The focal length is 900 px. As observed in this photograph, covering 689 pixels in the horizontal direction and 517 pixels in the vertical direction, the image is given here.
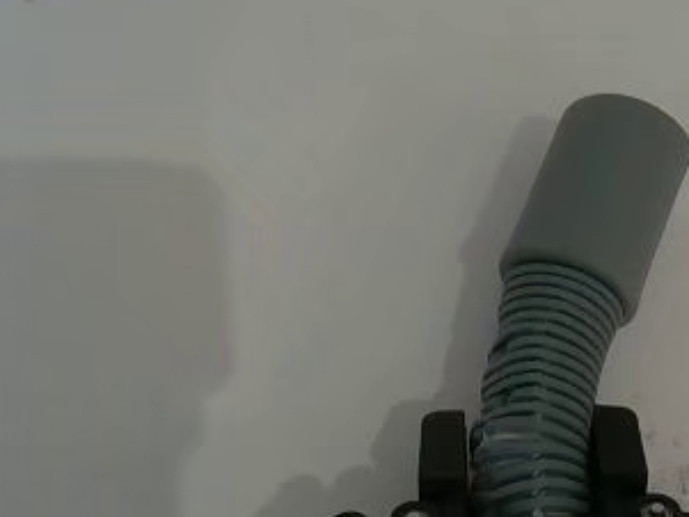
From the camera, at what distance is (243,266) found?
0.17 m

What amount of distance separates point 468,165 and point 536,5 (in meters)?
0.04

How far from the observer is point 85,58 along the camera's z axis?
18.9 cm

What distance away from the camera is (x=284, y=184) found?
17.6 centimetres

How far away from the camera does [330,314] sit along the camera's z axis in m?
0.17

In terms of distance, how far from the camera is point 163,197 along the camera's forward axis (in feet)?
0.57

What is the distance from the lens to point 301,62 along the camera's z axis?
0.619 feet

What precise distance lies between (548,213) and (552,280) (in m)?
0.01

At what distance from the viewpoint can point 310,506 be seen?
152 millimetres

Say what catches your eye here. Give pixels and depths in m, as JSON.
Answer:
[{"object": "grey socket collar", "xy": [596, 200], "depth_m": 0.164}]

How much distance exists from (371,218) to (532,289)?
3.3 centimetres

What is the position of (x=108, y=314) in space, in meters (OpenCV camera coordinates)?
(-0.040, 0.010, 0.166)

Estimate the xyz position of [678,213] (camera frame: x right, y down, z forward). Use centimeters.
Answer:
(6.5, -0.9, 17.0)

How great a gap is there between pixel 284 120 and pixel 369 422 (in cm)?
6.3

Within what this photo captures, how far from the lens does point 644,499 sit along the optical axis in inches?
5.64
